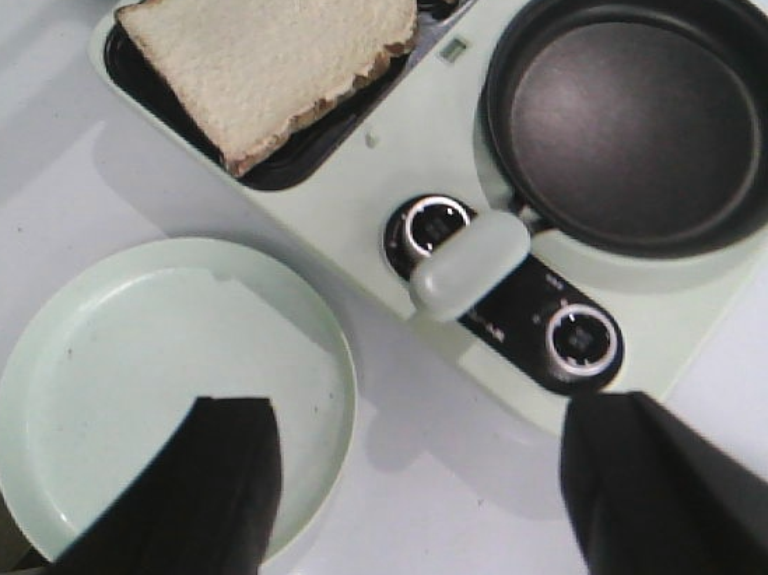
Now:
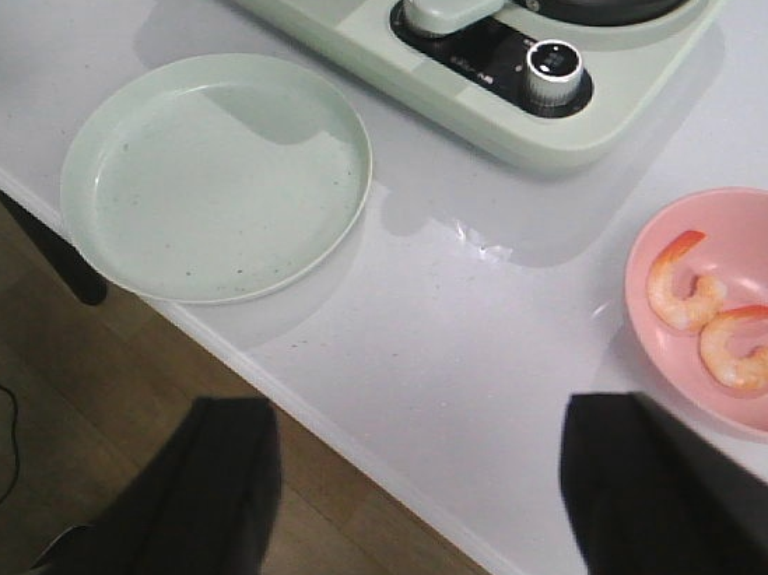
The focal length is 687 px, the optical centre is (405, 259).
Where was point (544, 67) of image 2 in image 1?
[568, 350]
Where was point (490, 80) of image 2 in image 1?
[501, 336]
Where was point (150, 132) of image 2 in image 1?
[98, 329]
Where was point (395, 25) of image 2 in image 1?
[390, 248]
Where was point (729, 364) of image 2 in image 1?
out of view
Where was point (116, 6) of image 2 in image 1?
[50, 129]
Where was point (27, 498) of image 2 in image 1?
hidden
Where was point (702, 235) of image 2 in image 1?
hidden
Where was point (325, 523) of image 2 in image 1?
hidden
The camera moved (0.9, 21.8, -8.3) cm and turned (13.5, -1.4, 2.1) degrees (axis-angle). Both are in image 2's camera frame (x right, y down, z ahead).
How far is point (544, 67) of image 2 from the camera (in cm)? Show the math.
Same point in image 1: (568, 350)
Lens distortion: small
With the camera's turn undone = (568, 350) rotated by (-13.5, 1.4, -2.1) degrees = (603, 518)
Parallax in y = 518 - 67 = 451 px
Pixels from centre = 518 - 259 = 259 px
Depth = (focal length * move down - pixels from centre * move ahead) / parallax = (687 * 21.8 - 259 * (-8.3)) / 451 = (14976.6 - (-2149.7)) / 451 = 17126.3 / 451 = 38.0 cm
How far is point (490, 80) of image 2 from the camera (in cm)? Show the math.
Same point in image 1: (501, 336)
Lens distortion: small
With the camera's turn undone = (501, 336) rotated by (-13.5, 1.4, -2.1) degrees = (530, 504)
Parallax in y = 504 - 80 = 424 px
Pixels from centre = 504 - 259 = 245 px
Depth = (focal length * move down - pixels from centre * move ahead) / parallax = (687 * 21.8 - 245 * (-8.3)) / 424 = (14976.6 - (-2033.5)) / 424 = 17010.1 / 424 = 40.1 cm
